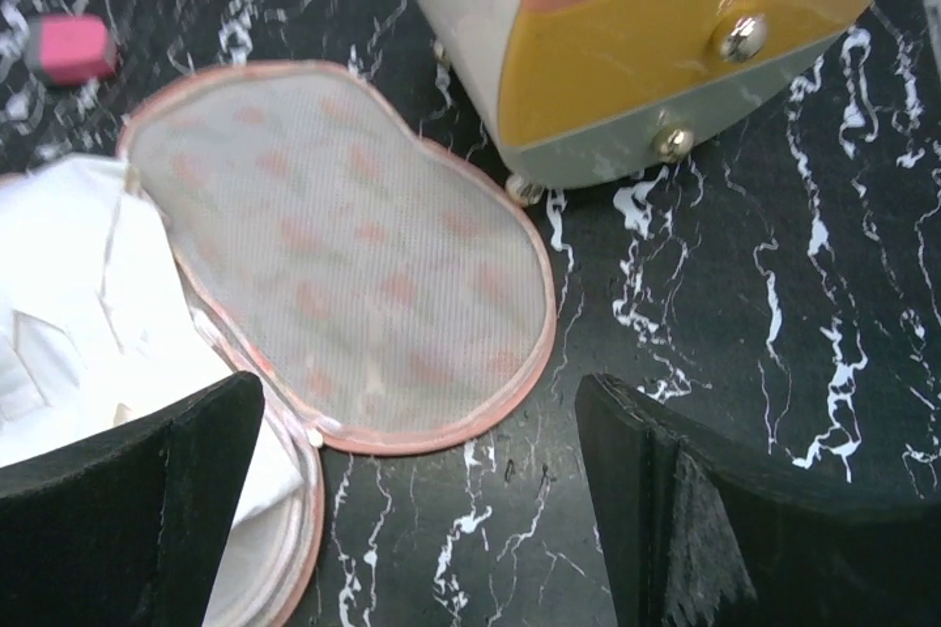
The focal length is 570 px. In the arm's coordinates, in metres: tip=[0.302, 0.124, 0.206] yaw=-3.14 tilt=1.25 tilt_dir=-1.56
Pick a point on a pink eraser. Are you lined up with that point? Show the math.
Pink eraser: pixel (72, 48)
Going straight down, the gripper lands at: (437, 470)
Error right in the picture ≈ -0.255 m
Error up in the picture ≈ 0.283 m
Picture right, in the arm's axes = (cos(yaw), sin(yaw)) = (cos(-3.14), sin(-3.14)) = (-1.000, -0.002)
Picture up, in the arm's axes = (-sin(yaw), cos(yaw)) = (0.002, -1.000)
Move = error right × picture right + error up × picture up = -0.255 × (-1.000, -0.002) + 0.283 × (0.002, -1.000) = (0.256, -0.282) m
Goal = tip + move = (0.302, 0.124) + (0.256, -0.282) = (0.558, -0.158) m
Length of the move = √(0.256² + (-0.282)²) = 0.381 m
Lined up (within 0.02 m)? 0.381 ≥ 0.02, so no
